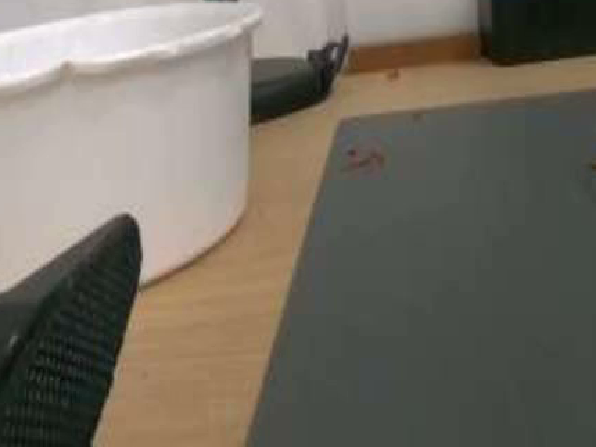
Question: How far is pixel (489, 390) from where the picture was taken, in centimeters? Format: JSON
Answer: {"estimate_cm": 23.8}

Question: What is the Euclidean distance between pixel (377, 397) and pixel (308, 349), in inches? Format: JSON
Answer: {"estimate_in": 1.8}

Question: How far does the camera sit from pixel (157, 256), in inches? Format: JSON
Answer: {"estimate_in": 13.7}

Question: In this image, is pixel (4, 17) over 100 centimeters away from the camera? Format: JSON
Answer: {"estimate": false}

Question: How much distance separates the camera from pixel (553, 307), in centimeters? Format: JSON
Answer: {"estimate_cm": 27.1}

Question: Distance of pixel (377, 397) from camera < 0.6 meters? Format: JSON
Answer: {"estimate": true}

